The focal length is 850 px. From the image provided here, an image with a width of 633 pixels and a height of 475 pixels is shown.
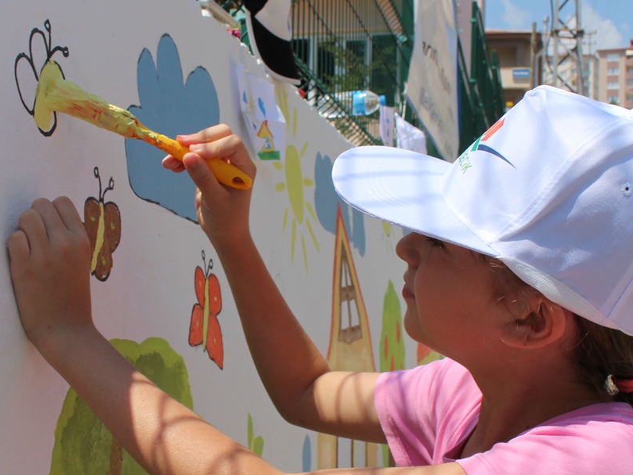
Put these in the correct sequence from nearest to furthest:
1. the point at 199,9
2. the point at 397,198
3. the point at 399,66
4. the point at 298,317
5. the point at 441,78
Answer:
the point at 397,198 → the point at 199,9 → the point at 298,317 → the point at 399,66 → the point at 441,78

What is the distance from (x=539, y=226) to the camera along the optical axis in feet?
4.00

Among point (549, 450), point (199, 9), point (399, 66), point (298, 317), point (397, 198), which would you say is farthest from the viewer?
point (399, 66)

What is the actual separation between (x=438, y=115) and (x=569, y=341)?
16.0ft

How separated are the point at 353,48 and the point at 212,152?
2731 millimetres

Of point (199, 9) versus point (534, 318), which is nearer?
point (534, 318)

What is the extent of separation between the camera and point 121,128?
1.26 meters

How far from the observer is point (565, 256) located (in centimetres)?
121

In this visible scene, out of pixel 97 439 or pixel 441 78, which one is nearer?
pixel 97 439

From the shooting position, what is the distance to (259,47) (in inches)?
95.1

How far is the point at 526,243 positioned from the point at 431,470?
35cm

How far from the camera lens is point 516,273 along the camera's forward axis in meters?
1.26

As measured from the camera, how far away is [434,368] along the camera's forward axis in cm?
171

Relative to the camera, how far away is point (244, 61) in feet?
7.25

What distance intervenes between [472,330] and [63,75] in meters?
0.73

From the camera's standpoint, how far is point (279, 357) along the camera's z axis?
1.68 metres

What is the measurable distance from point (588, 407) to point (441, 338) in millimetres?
241

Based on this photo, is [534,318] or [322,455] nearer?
[534,318]

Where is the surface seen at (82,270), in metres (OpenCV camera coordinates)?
(-0.32, 0.05, 1.16)

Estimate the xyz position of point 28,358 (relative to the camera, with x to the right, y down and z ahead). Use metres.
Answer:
(-0.39, 0.16, 1.14)

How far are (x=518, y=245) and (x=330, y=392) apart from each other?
0.59 metres

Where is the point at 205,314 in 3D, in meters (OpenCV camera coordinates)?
(-0.23, 0.16, 1.78)

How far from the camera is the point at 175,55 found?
1.72 meters
